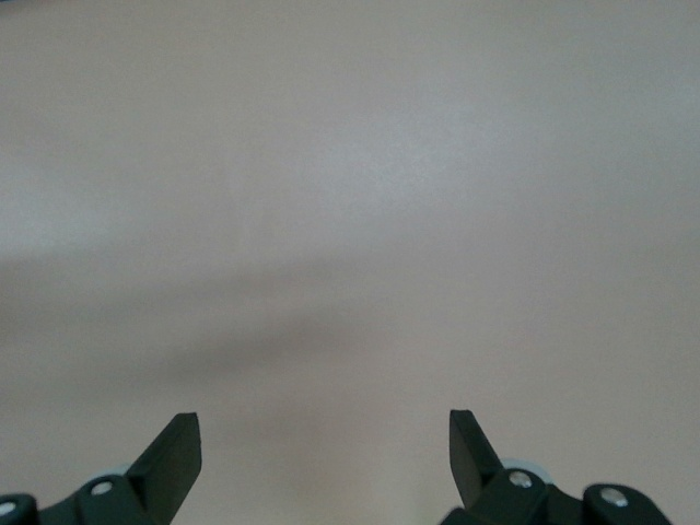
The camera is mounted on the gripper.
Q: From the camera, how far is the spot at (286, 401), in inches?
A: Around 25.5 in.
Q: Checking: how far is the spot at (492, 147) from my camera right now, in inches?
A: Around 23.9 in.
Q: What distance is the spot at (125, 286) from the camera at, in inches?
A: Around 24.5 in.
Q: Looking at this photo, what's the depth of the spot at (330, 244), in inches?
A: Around 24.4 in.
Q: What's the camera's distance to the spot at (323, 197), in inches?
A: Around 24.0 in.
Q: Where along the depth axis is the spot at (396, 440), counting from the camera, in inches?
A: Around 25.9 in.
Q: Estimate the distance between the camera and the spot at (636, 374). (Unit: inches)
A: Around 25.6 in.
